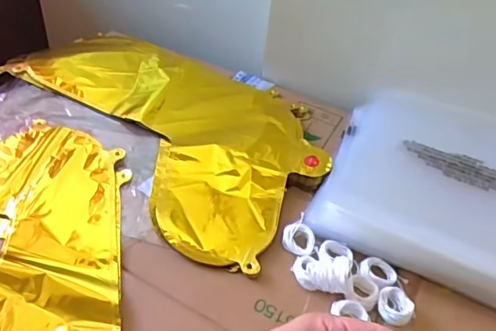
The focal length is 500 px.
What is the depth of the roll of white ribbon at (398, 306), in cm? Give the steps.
Edges: (396, 286), (396, 326)
Actual size ≈ 3.1 cm
Size in pixels = 326 − 286 = 40 px
Depth = focal length × actual size ÷ size in pixels = 500 × 3.1 ÷ 40 = 38.8 cm
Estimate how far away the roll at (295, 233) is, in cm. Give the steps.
Edges: (302, 212), (302, 256)
Actual size ≈ 3.9 cm
Size in pixels = 256 − 212 = 44 px
Depth = focal length × actual size ÷ size in pixels = 500 × 3.9 ÷ 44 = 44.3 cm
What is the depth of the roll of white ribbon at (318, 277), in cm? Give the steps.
Edges: (291, 269), (352, 269)
Actual size ≈ 5.0 cm
Size in pixels = 352 − 291 = 61 px
Depth = focal length × actual size ÷ size in pixels = 500 × 5.0 ÷ 61 = 41.0 cm
